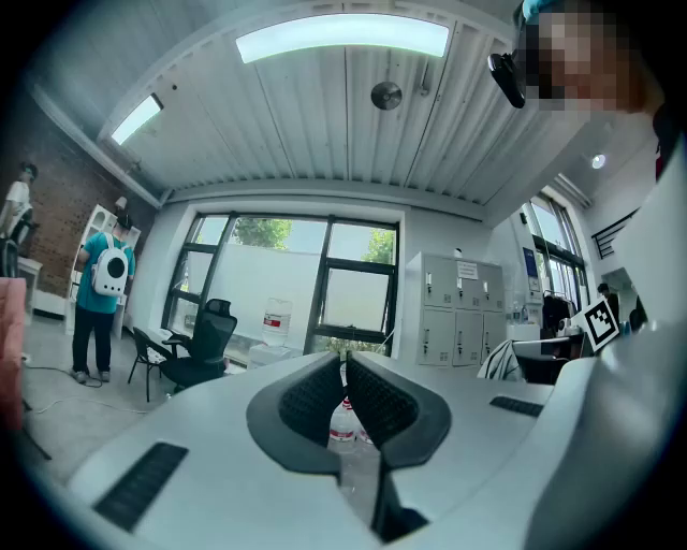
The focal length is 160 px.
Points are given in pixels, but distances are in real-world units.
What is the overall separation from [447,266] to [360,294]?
115.6 cm

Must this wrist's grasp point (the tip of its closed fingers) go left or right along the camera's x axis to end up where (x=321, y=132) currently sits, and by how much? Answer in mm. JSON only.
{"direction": "left", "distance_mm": 248}

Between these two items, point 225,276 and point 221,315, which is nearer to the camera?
point 221,315

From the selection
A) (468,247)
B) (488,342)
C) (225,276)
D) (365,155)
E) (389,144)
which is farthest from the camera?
(225,276)

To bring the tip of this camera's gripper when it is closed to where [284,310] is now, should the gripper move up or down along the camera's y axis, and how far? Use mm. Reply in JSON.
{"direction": "down", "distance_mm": 302}

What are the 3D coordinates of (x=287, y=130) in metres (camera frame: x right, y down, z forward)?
(-0.624, -1.585, 1.394)

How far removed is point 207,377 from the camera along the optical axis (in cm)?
111.3

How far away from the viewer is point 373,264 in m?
2.14

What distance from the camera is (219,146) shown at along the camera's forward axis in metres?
1.50

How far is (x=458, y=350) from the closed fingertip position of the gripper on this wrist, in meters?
1.52

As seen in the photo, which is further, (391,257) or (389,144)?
(391,257)

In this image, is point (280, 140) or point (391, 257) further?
point (391, 257)

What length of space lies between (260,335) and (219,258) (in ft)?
4.84

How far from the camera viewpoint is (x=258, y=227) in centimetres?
247.2

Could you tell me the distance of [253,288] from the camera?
219.6cm

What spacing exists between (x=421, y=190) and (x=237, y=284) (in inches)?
118.08

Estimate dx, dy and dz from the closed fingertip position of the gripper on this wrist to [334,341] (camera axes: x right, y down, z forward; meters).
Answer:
(-0.127, 0.803, 1.868)

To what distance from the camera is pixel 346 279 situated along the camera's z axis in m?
2.20

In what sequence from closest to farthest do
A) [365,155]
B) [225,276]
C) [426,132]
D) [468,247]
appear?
[426,132], [365,155], [468,247], [225,276]

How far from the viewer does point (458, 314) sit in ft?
3.95

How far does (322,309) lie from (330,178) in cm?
180.3

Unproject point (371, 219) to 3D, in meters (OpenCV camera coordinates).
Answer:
(0.419, -0.808, 2.327)

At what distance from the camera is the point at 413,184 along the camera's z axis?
194.4 cm

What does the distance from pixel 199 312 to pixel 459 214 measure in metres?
4.18

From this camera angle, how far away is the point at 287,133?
143.3cm

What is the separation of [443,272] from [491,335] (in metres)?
0.77

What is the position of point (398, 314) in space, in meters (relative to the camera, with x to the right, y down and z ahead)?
(0.623, 0.457, 1.759)
